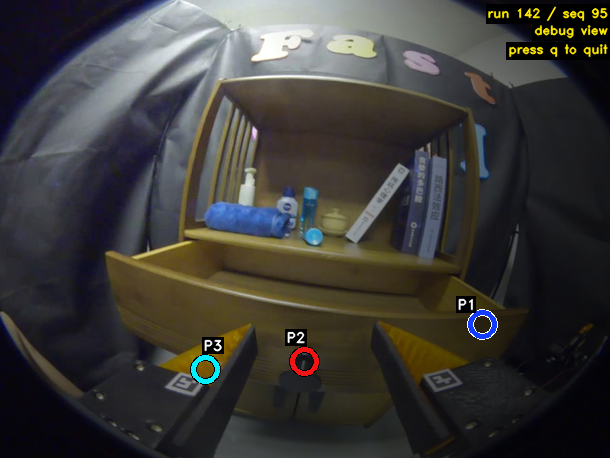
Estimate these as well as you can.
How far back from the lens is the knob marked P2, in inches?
6.5 inches
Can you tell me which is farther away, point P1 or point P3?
point P1
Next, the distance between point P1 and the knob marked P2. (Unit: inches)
7.4 inches
